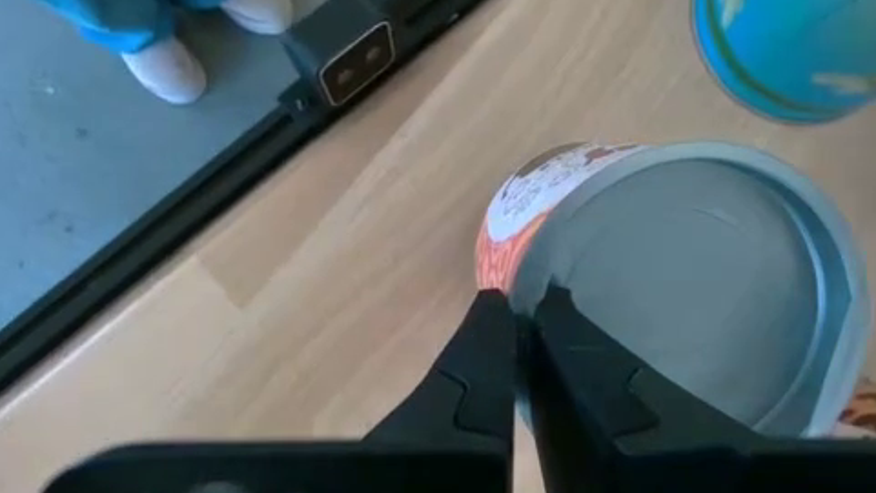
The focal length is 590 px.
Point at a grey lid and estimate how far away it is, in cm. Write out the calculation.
Location: (687, 246)
Opposite edges: (571, 195), (861, 343)
Apparent size = √((861 − 571)² + (343 − 195)²) = 326 px
Actual size ≈ 5.8 cm
Depth = focal length × actual size / apparent size = 590 × 5.8 / 326 = 10.5 cm
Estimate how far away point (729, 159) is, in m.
0.10
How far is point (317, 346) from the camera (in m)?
0.16
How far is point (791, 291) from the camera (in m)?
0.11
